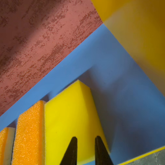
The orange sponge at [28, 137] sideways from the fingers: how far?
9 cm to the left.
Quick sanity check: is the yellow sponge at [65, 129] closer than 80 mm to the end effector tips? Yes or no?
yes
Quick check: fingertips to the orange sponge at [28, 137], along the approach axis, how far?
6 cm along the approach axis.
